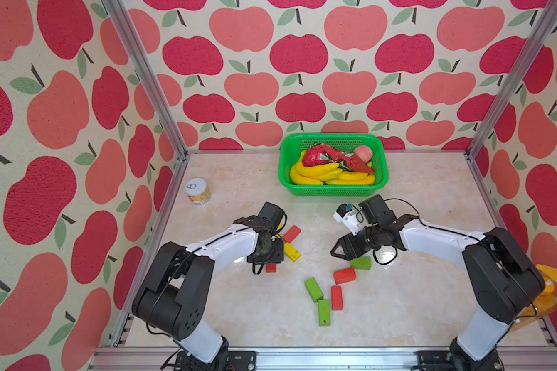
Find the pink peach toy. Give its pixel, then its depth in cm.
(365, 152), 113.5 cm
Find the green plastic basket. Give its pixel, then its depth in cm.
(291, 145), 115.3 cm
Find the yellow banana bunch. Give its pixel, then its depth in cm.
(333, 174), 104.9 cm
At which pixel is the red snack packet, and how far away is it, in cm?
(316, 155), 110.4 cm
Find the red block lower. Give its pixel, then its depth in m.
(336, 291), 0.863 m
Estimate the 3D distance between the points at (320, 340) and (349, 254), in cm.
23.5
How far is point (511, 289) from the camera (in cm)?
48.0
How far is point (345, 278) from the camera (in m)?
0.901
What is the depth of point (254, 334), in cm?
81.8
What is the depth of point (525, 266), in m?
0.498
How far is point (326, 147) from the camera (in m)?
1.095
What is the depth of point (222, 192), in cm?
111.3
